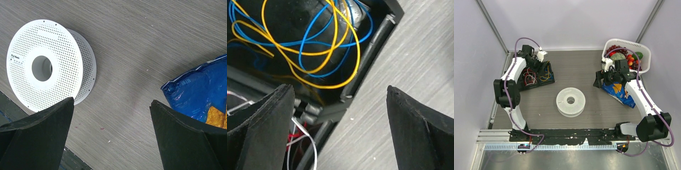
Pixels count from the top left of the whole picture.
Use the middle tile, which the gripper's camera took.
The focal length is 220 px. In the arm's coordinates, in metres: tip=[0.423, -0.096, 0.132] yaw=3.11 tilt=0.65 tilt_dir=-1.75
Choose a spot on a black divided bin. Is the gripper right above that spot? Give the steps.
Black divided bin: at (388, 3)
Where the gripper would land: (330, 59)
Offset right in the picture ≈ 0.046 m
Offset up in the picture ≈ 0.058 m
Picture right, in the arm's axes = (cos(yaw), sin(yaw)) = (cos(3.11), sin(3.11)) = (-1.000, 0.032)
Picture up, in the arm's axes = (-sin(yaw), cos(yaw)) = (-0.032, -1.000)
Move = offset right × picture right + offset up × picture up = 0.046 × (-1.000, 0.032) + 0.058 × (-0.032, -1.000) = (-0.048, -0.057) m
New position = tip + move = (0.423, -0.096) + (-0.048, -0.057) = (0.375, -0.153) m
Length of the move = √((-0.048)² + (-0.057)²) = 0.075 m
Lined up (within 0.02 m)? 0.075 ≥ 0.02, so no
